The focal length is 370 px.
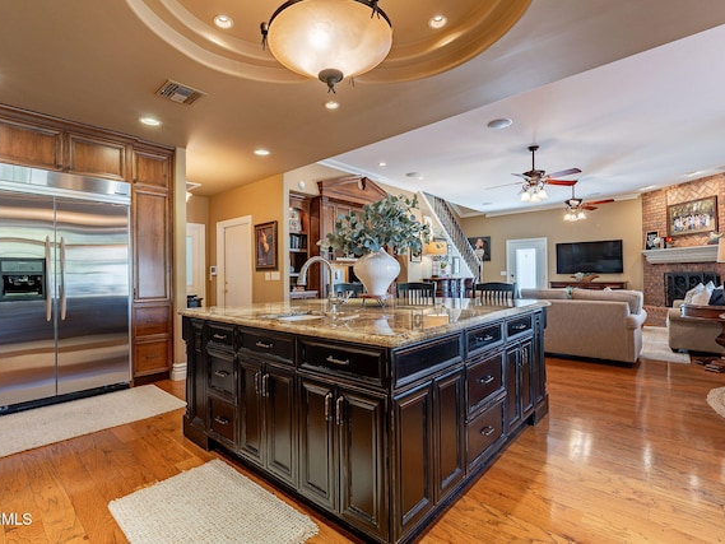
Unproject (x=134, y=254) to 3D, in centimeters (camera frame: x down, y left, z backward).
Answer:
(-19, 243, -378)

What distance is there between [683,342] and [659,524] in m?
4.47

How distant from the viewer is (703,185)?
7694 millimetres

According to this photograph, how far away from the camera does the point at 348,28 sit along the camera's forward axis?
5.39 feet

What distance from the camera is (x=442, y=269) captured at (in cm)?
869

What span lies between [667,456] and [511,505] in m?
1.23

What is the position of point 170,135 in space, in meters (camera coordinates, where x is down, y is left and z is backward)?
(-1.43, 2.02, -3.74)

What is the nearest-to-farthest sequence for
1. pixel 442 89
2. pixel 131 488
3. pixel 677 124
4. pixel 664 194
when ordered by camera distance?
pixel 131 488
pixel 442 89
pixel 677 124
pixel 664 194

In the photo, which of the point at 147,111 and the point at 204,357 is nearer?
the point at 204,357

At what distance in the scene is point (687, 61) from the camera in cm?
338

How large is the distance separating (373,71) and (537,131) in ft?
10.3

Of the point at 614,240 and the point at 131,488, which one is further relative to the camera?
the point at 614,240

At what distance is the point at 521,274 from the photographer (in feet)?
36.1

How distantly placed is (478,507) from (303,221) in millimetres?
4785

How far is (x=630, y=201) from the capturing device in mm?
9304

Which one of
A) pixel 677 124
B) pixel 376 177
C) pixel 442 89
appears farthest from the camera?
pixel 376 177

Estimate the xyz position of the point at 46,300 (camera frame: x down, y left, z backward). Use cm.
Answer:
(25, 283, -315)

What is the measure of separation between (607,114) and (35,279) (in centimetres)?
626

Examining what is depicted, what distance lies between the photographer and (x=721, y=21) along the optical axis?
221 cm

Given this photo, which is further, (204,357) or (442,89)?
(442,89)

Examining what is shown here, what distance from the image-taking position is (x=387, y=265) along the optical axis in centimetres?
256

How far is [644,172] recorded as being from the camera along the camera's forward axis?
7.21 meters

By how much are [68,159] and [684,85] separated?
6.12 metres
